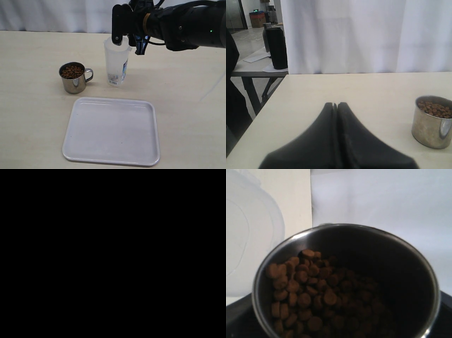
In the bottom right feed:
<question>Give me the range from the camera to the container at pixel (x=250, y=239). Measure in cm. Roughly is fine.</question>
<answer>31 centimeters from the camera.</answer>
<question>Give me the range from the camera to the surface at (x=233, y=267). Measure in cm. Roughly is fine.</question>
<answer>28 centimeters from the camera.</answer>
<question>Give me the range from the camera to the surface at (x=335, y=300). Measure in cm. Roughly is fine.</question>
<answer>8 centimeters from the camera.</answer>
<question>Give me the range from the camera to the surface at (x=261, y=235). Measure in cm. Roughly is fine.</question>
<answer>33 centimeters from the camera.</answer>
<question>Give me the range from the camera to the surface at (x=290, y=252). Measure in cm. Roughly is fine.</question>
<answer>11 centimeters from the camera.</answer>
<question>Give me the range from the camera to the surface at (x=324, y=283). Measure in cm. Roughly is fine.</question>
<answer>11 centimeters from the camera.</answer>
